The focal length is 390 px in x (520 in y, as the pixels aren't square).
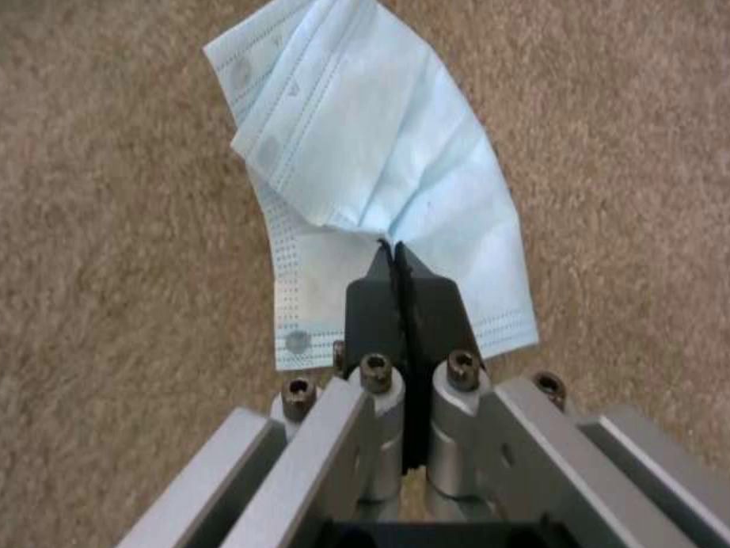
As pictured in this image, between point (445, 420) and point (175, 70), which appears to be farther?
point (175, 70)

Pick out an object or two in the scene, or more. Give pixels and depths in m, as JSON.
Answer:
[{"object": "light blue face mask", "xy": [376, 169], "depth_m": 0.151}]

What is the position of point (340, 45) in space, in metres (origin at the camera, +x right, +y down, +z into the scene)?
(-0.010, -0.069, 0.153)

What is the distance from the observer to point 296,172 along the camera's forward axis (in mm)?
148

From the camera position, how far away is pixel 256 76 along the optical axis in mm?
148

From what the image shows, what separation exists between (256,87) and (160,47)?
1.65 inches

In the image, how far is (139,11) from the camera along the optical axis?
0.498 feet

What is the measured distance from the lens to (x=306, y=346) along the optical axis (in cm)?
14.5

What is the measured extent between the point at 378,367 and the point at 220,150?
0.101 metres

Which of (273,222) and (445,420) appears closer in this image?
(445,420)

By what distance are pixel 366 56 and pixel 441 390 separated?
0.109 metres

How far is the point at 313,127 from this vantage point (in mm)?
150

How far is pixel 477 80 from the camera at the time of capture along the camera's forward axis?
0.554 ft

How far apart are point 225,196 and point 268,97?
3.4 centimetres

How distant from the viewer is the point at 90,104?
145 mm

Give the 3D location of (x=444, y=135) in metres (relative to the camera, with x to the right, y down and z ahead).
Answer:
(0.032, -0.042, 0.154)

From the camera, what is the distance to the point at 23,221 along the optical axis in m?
0.136
